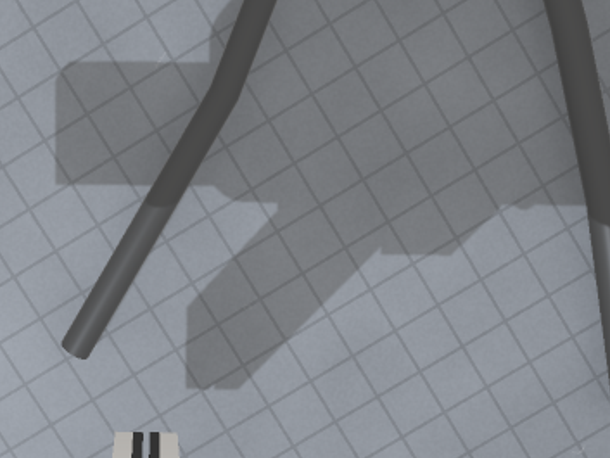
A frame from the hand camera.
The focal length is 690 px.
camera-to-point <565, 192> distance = 157 mm
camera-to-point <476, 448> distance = 161 mm
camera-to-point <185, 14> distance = 134 mm
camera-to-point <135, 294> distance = 140 mm
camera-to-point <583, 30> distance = 146 mm
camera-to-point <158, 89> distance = 134 mm
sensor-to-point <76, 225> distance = 135 mm
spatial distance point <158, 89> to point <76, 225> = 32 mm
